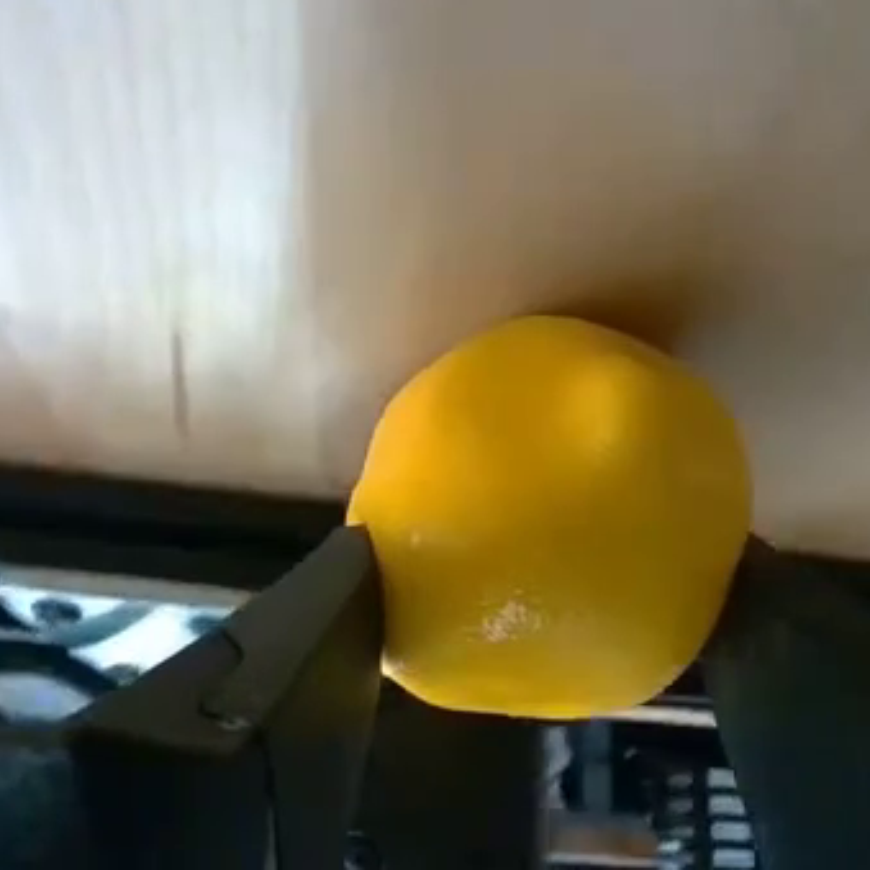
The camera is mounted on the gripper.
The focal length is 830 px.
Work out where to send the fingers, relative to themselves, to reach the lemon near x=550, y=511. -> 0.2 cm left / 1.6 cm up / 1.7 cm back.
